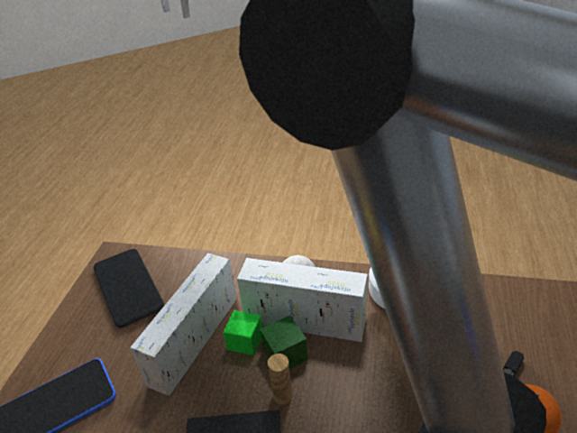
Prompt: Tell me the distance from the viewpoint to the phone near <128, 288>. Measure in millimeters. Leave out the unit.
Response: 781

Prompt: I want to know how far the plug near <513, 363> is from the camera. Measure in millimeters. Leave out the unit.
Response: 628

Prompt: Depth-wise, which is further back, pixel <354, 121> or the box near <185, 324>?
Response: box near <185, 324>

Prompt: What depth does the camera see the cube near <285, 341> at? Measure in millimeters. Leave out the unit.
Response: 640

